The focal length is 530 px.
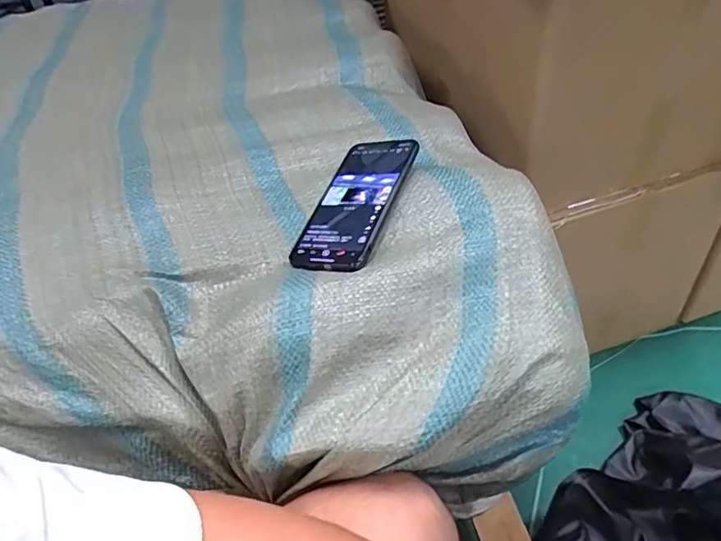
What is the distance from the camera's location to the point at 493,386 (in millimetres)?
378

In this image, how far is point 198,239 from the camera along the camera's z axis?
49.5 cm

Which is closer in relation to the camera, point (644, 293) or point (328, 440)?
point (328, 440)

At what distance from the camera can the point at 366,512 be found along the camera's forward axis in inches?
14.86

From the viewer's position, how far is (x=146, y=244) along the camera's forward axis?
0.496 metres

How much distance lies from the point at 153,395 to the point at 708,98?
0.828 m

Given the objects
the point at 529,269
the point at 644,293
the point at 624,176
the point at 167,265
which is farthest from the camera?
the point at 644,293

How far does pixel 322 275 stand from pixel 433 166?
0.549 feet

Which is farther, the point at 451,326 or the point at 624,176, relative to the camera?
the point at 624,176

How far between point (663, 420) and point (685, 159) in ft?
1.467

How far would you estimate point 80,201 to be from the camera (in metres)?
0.524

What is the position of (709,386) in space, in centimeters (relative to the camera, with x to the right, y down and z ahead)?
(66.3, 21.9, 100.2)

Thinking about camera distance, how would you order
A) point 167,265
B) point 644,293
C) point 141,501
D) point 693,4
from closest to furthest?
point 141,501, point 167,265, point 693,4, point 644,293

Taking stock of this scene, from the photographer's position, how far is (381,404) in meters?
0.381

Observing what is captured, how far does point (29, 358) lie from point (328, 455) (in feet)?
0.914

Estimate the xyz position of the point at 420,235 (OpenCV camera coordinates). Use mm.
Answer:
(51, -30, 447)

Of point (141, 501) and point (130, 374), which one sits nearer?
point (141, 501)

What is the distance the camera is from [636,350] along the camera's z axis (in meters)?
1.068

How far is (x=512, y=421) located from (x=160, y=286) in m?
0.316

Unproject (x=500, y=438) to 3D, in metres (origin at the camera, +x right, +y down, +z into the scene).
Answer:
(0.110, 0.132, 0.415)

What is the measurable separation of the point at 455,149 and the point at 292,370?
0.283 m

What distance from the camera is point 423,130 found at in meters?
0.559

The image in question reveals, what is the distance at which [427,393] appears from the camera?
0.380 meters
